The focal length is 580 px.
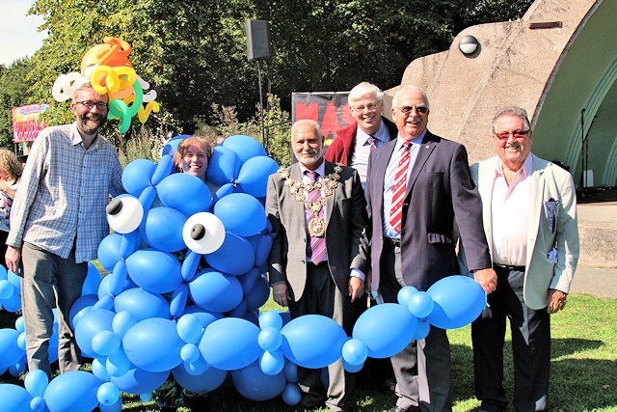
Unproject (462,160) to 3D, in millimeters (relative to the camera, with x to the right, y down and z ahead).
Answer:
(897, -264, 3398)

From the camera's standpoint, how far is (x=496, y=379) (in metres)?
3.56

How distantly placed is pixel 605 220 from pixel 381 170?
5.63m

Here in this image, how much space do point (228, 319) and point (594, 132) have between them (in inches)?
484

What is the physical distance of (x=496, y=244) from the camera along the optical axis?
3.36 meters

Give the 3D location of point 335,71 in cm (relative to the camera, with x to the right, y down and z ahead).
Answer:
(110, -537, 2333)

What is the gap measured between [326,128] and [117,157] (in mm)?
5717

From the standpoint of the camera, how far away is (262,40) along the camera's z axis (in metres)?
9.38

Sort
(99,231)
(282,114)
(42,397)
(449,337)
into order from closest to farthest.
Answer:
(42,397)
(99,231)
(449,337)
(282,114)

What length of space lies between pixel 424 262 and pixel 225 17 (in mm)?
20564

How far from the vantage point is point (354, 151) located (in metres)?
4.15

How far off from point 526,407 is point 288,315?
1.59 meters

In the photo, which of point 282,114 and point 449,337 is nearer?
point 449,337

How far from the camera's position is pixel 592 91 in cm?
1161

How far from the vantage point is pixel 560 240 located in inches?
131

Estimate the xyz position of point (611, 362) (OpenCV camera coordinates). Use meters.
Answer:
(2.37, 1.22, 4.55)

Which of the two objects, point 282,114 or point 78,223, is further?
point 282,114

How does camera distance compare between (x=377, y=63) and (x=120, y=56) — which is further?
(x=377, y=63)

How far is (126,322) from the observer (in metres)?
3.34

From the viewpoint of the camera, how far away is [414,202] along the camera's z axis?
134 inches

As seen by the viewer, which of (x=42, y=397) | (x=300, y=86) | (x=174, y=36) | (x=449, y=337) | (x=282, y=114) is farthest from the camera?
(x=300, y=86)

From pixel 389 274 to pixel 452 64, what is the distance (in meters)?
6.68

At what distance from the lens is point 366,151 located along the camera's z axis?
13.4ft
